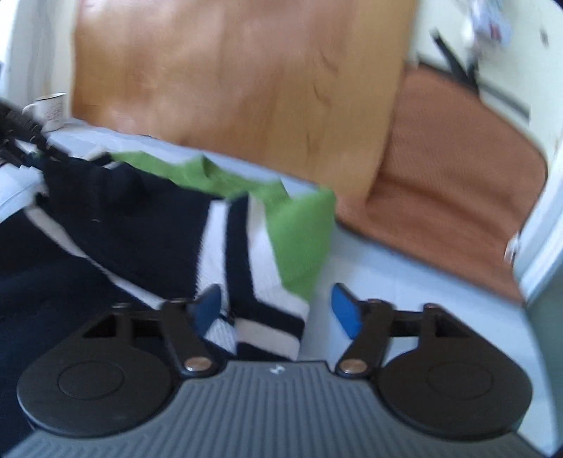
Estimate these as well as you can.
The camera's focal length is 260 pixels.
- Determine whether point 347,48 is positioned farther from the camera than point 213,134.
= no
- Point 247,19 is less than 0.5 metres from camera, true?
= yes
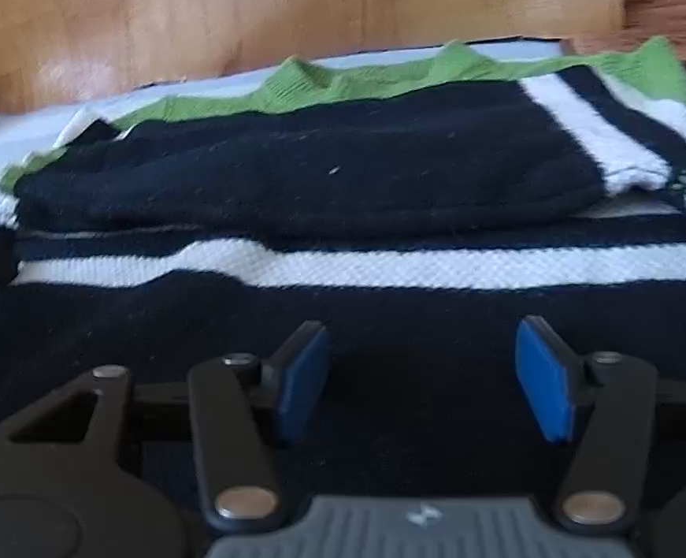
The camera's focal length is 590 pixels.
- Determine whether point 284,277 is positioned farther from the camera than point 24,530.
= yes
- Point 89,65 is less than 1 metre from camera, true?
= yes
